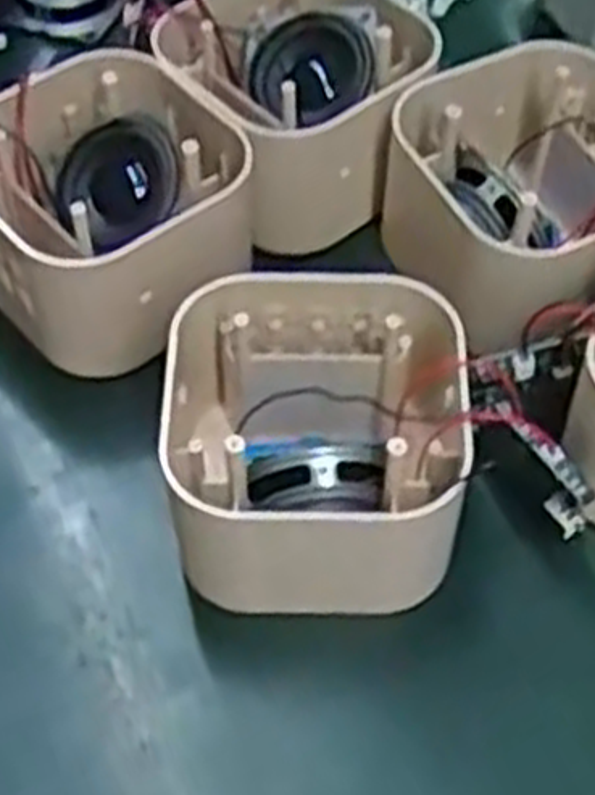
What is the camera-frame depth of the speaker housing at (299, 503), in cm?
39.5
